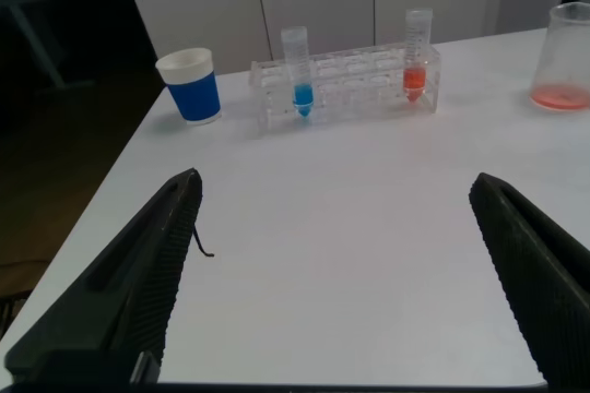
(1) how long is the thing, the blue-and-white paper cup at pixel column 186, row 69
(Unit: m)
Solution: Approx. 0.105 metres.
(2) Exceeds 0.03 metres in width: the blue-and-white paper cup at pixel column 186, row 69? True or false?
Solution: True.
